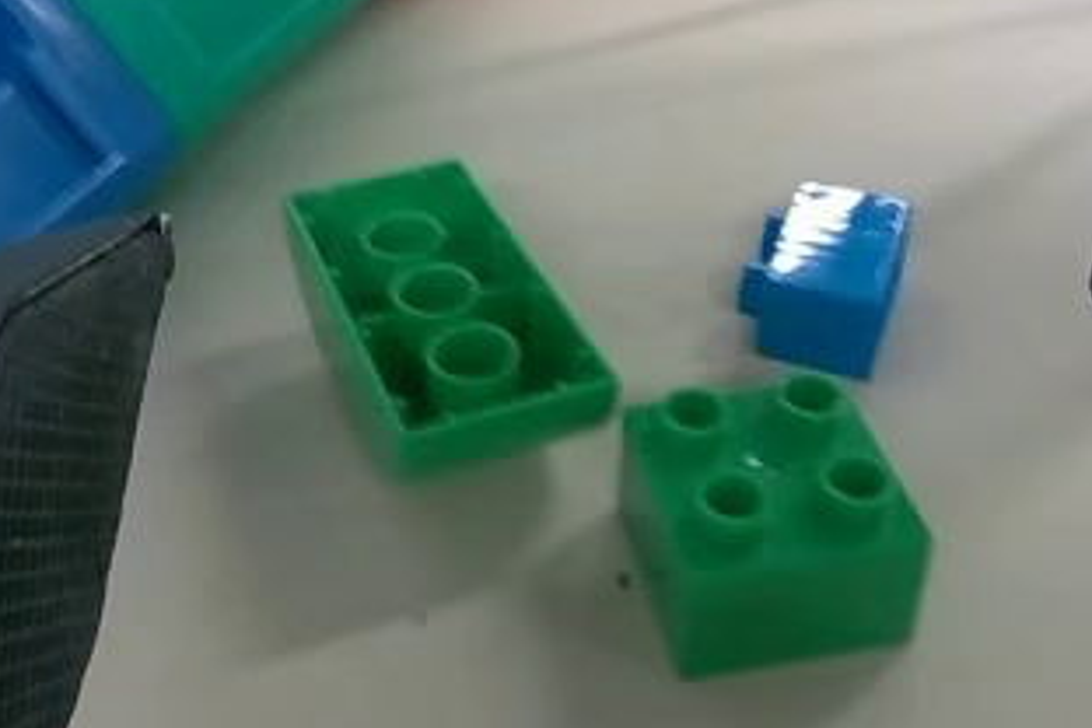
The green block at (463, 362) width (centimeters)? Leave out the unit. 3
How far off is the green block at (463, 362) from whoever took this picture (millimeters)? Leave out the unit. 199
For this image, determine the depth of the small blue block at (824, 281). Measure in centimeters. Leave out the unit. 22
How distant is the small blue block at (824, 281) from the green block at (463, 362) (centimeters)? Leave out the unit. 6
